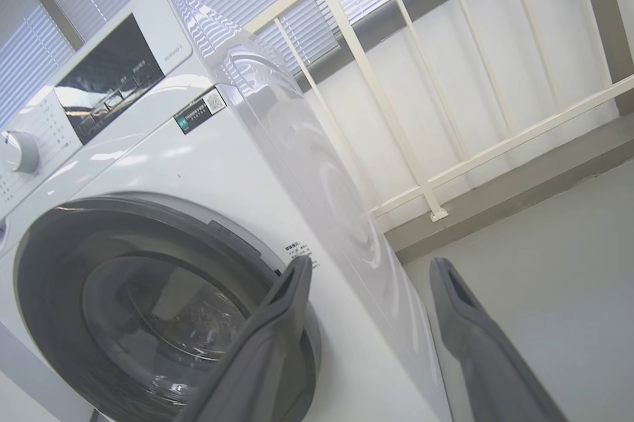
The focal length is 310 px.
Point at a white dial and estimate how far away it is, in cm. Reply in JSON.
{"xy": [20, 151], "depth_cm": 36.7}
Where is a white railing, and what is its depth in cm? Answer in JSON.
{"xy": [490, 150], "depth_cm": 111.6}
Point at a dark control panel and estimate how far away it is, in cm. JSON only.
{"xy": [106, 77], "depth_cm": 35.1}
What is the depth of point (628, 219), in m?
0.782
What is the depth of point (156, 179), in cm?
37.9
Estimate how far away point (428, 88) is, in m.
1.123
